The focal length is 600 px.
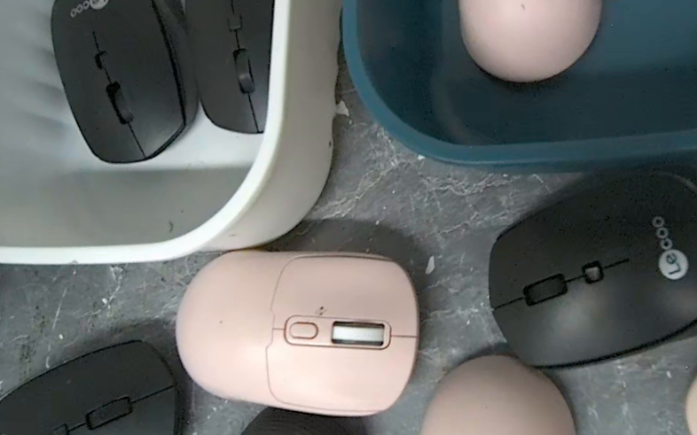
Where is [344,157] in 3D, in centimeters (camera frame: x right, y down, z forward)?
(0.1, -2.5, 27.5)

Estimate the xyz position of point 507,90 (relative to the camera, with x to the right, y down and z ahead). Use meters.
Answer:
(0.068, -0.050, 0.242)

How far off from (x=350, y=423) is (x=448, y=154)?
0.125 meters

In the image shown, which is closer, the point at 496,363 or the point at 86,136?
the point at 496,363

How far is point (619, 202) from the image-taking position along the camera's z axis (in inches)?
7.68

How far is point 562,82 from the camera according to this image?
0.764ft

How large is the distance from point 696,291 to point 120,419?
0.761 ft

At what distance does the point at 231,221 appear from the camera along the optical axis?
0.215 meters

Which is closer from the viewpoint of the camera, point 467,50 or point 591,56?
point 591,56

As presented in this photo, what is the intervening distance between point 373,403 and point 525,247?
0.261 feet

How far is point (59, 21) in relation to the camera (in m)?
0.307

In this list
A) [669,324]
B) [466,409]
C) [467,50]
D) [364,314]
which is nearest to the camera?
[669,324]

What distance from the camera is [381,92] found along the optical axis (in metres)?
0.201

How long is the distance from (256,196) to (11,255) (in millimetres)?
96

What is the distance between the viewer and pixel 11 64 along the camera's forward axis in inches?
12.24

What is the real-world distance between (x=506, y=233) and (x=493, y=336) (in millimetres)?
41

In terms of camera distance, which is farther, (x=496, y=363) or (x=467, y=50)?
(x=467, y=50)

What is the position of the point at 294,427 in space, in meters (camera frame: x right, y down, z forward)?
(-0.017, 0.075, 0.243)

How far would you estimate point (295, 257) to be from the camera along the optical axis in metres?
0.245

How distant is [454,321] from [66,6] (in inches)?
8.68

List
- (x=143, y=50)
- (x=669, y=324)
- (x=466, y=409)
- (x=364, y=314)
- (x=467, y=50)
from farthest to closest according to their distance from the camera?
(x=143, y=50)
(x=467, y=50)
(x=364, y=314)
(x=466, y=409)
(x=669, y=324)

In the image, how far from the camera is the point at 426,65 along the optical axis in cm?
25.2

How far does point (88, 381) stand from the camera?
0.934 ft
